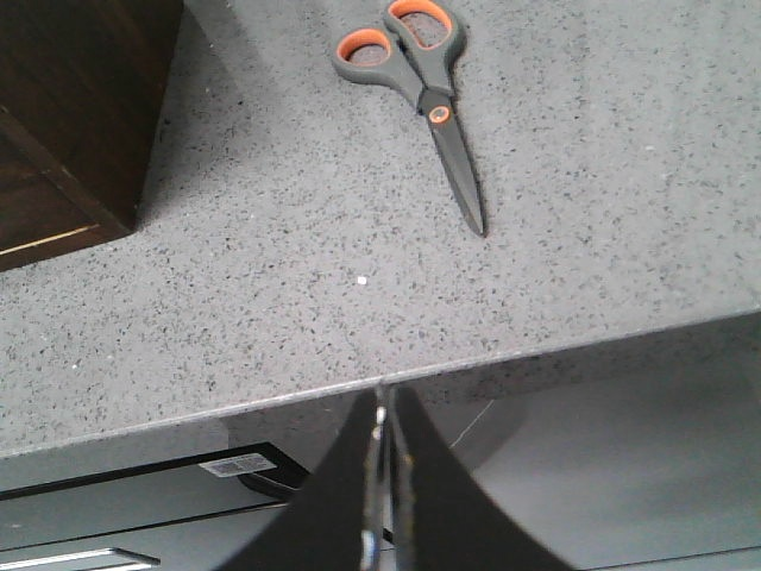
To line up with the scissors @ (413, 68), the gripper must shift right.
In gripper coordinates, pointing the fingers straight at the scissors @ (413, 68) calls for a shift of 20 millimetres right and 63 millimetres up.
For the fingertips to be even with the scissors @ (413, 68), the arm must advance 264 millimetres.
